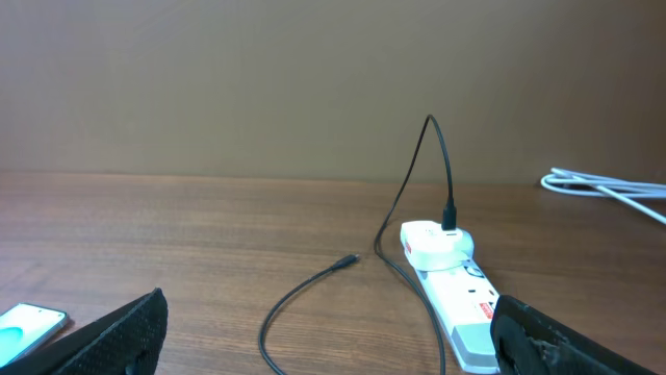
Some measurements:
Q: Is the phone to the gripper's left or to its right?
A: left
Q: How much does the wrist need to advance for the fingertips to be even with the phone (millimetres)? Number only.
A: 171
Q: Do the fingers need to come up or go down in the wrist cam's view to aim at the phone?
A: down
